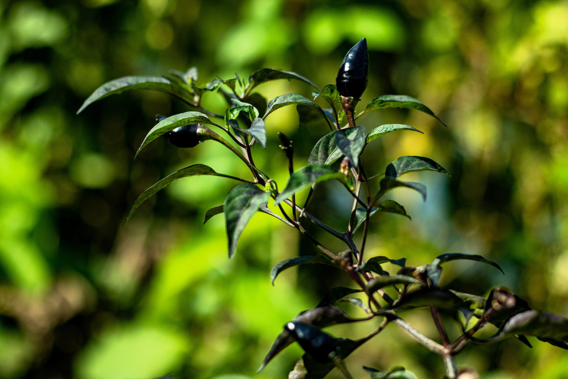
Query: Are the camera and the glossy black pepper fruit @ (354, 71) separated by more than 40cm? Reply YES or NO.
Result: NO.
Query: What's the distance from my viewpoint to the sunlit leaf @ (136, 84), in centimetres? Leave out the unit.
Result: 28.7
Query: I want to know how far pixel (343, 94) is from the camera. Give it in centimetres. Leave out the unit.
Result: 28.7
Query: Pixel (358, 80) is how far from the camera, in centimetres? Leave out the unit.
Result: 28.4
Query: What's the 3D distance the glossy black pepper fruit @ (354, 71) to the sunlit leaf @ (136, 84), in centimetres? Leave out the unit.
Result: 8.0
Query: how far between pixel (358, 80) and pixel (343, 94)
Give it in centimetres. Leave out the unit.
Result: 0.8
